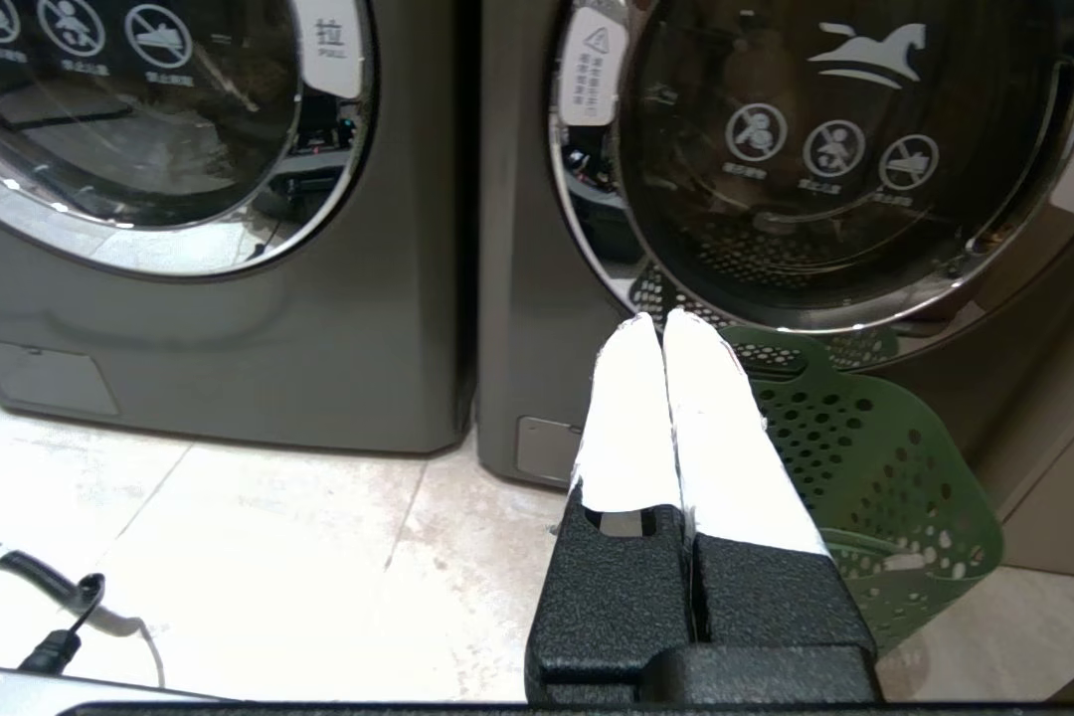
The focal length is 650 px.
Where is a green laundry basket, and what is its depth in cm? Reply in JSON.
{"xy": [885, 480], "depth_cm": 76.1}
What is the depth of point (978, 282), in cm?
65.0
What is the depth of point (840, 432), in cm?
76.8
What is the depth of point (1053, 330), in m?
0.715
